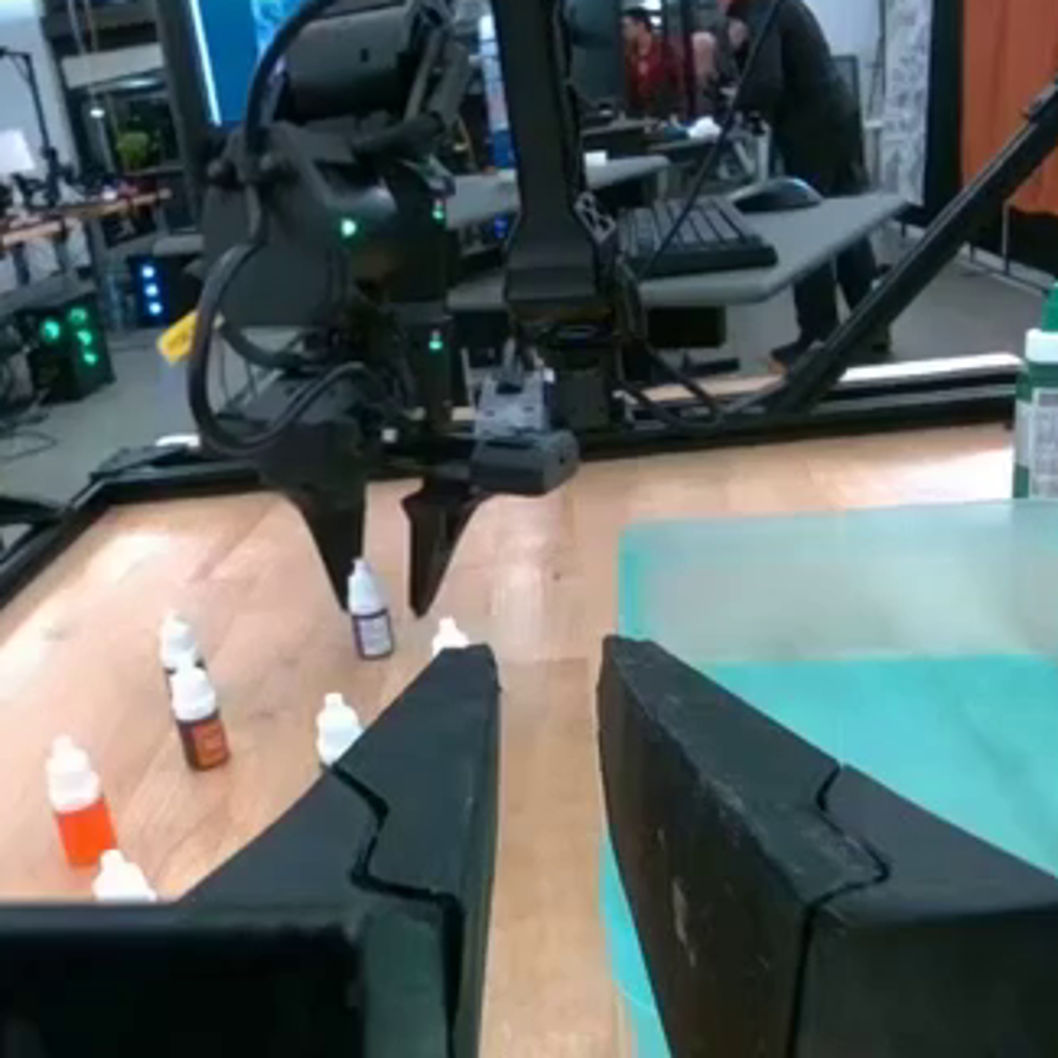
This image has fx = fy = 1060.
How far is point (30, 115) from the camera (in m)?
4.745
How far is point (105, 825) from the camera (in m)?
0.394
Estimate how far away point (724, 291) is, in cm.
96.4
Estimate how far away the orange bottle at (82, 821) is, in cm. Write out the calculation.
Real size ~ 4.9 cm
Edge pixels: (59, 741), (96, 865)
Apparent size = sqrt((96 - 59)**2 + (865 - 741)**2) = 129 px
Distance = focal length * real size / apparent size = 1060 * 4.9 / 129 = 40.3 cm
